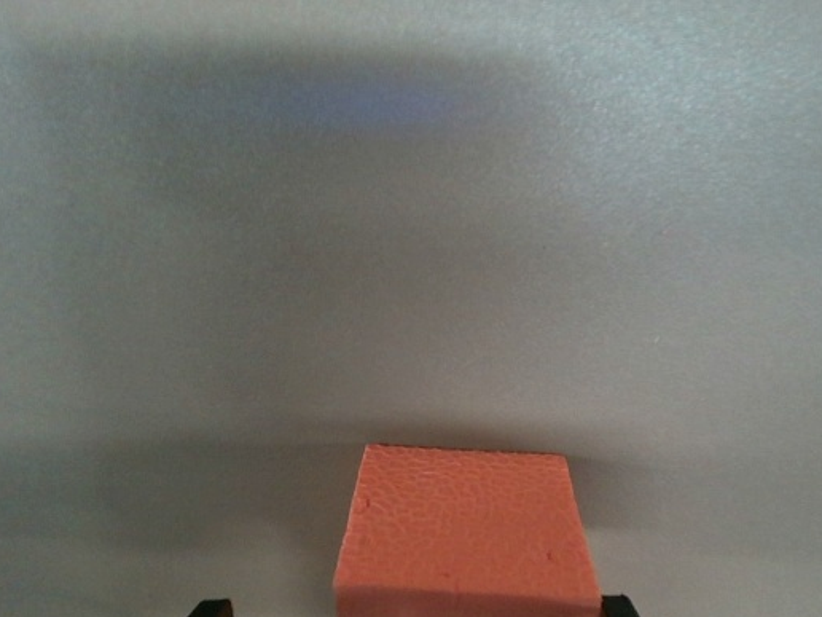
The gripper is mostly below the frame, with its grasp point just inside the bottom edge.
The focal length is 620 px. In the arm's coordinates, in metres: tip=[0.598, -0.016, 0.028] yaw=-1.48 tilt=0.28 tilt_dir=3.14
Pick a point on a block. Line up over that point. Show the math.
Block: at (467, 616)
Going straight down, the gripper lands at: (417, 609)
Error right in the picture ~ 0.014 m
Error up in the picture ~ 0.021 m
Picture right, in the arm's axes = (cos(yaw), sin(yaw)) = (cos(-1.48), sin(-1.48)) = (0.091, -0.996)
Picture up, in the arm's axes = (-sin(yaw), cos(yaw)) = (0.996, 0.091)
Move = error right * picture right + error up * picture up = 0.014 * (0.091, -0.996) + 0.021 * (0.996, 0.091) = (0.022, -0.012) m
Target = tip + move = (0.598, -0.016) + (0.022, -0.012) = (0.620, -0.028) m
Distance to move = sqrt(0.022**2 + (-0.012)**2) = 0.025 m
Already lined up (within 0.02 m)? 0.025 >= 0.02, so no
